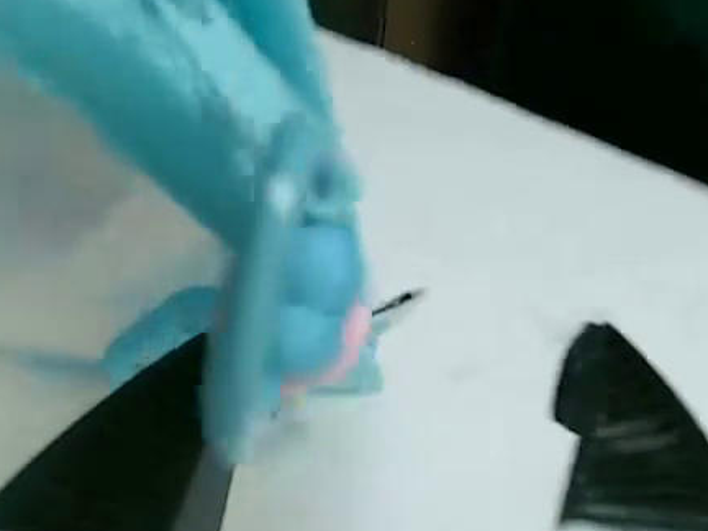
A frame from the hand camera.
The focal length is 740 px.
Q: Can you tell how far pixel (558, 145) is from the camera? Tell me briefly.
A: 40.5 centimeters, roughly.
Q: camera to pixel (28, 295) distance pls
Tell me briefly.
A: Its depth is about 28.1 centimeters.
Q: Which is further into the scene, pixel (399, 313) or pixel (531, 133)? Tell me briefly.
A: I think pixel (531, 133).
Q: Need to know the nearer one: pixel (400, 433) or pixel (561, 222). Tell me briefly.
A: Pixel (400, 433), by the look of it.
